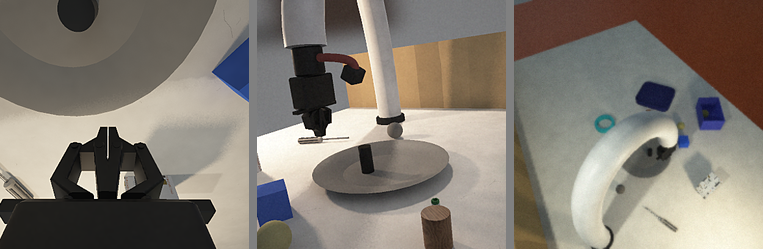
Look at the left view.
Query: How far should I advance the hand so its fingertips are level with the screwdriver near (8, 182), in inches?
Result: 2.6 inches forward.
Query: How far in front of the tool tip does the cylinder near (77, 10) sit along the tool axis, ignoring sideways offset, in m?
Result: About 0.020 meters.
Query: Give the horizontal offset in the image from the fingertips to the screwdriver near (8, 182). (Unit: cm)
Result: 16.0 centimeters to the left to line up with the screwdriver near (8, 182).
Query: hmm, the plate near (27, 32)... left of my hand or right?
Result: Pretty sure it's left.
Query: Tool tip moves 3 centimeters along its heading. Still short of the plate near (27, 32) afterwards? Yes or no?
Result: Yes
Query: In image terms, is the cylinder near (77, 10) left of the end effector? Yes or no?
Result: Yes
